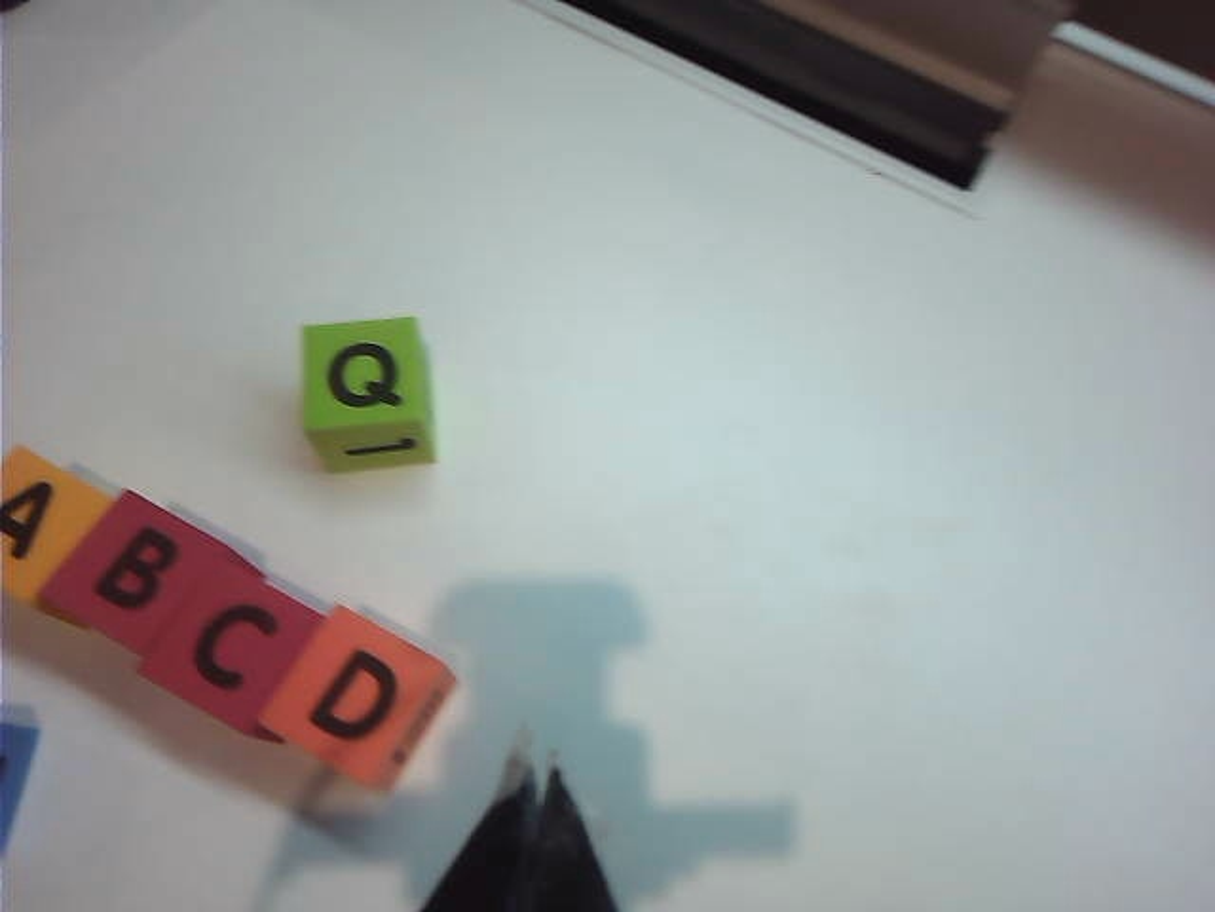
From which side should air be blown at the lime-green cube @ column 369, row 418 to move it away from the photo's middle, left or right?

right

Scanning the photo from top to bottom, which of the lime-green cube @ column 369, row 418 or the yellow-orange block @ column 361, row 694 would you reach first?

the lime-green cube

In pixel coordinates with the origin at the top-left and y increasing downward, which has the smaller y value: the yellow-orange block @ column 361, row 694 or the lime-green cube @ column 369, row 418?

the lime-green cube

